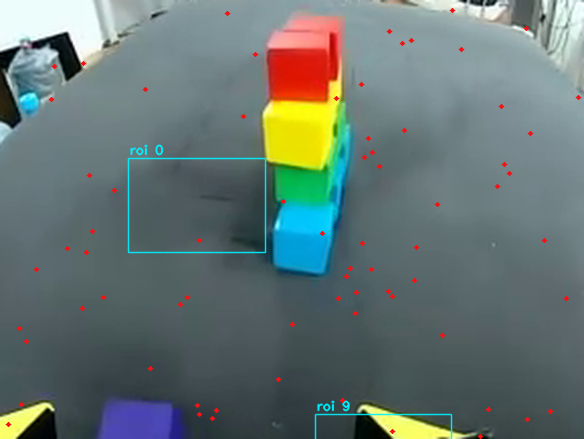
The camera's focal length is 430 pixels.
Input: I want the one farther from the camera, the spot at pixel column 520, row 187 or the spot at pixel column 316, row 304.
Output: My answer is the spot at pixel column 520, row 187.
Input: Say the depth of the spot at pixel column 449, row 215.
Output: I'd say 29.3 cm.
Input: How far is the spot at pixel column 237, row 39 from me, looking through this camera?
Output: The camera is 55.3 cm from the spot at pixel column 237, row 39.
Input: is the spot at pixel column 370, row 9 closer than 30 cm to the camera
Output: no
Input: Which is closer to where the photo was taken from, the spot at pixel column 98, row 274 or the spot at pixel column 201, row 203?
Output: The spot at pixel column 98, row 274, I think.
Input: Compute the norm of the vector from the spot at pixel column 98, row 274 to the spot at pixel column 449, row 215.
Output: About 24.2 cm apart.
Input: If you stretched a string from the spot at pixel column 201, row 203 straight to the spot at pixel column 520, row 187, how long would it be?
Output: roughly 26.1 cm
